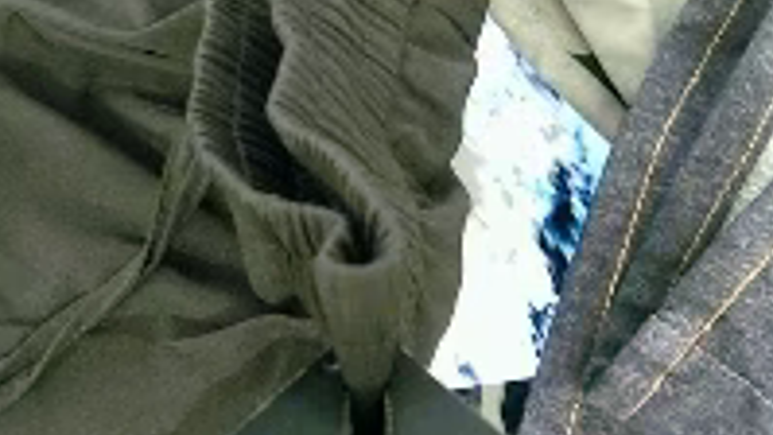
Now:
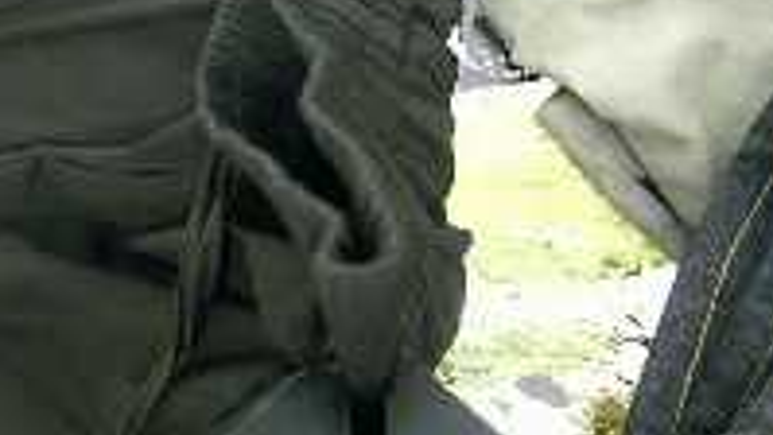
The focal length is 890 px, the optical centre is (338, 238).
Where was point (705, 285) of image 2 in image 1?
[639, 162]
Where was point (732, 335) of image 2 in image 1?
[665, 213]
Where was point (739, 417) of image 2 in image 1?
[671, 296]
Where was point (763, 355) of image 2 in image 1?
[696, 231]
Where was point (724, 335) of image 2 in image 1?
[657, 213]
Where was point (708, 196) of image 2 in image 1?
[646, 70]
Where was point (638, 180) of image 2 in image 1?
[575, 56]
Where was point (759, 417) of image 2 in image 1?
[690, 295]
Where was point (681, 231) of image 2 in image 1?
[618, 107]
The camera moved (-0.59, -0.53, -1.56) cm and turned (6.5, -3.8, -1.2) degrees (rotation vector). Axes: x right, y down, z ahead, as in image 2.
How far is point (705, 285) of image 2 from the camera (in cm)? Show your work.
Match in image 1: (639, 162)
Lens distortion: small
Without the rotation = (639, 162) rotated by (-6.5, 3.8, 1.2) degrees = (706, 270)
Parallax in y = 270 − 285 = -15 px
Pixels from centre = 270 − 238 = 32 px
Depth = (focal length × move down − pixels from centre × move ahead) ÷ parallax = (890 × (-0.53) − 32 × (-1.56)) ÷ (-15) = (-471.7 − (-49.92)) ÷ (-15) = -421.78 ÷ (-15) = 28.1 cm
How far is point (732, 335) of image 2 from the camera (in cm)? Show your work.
Match in image 1: (665, 213)
Lens distortion: small
Without the rotation = (665, 213) rotated by (-6.5, 3.8, 1.2) degrees = (735, 323)
Parallax in y = 323 − 335 = -12 px
Pixels from centre = 323 − 238 = 85 px
Depth = (focal length × move down − pixels from centre × move ahead) ÷ parallax = (890 × (-0.53) − 85 × (-1.56)) ÷ (-12) = (-471.7 − (-132.6)) ÷ (-12) = -339.1 ÷ (-12) = 28.3 cm
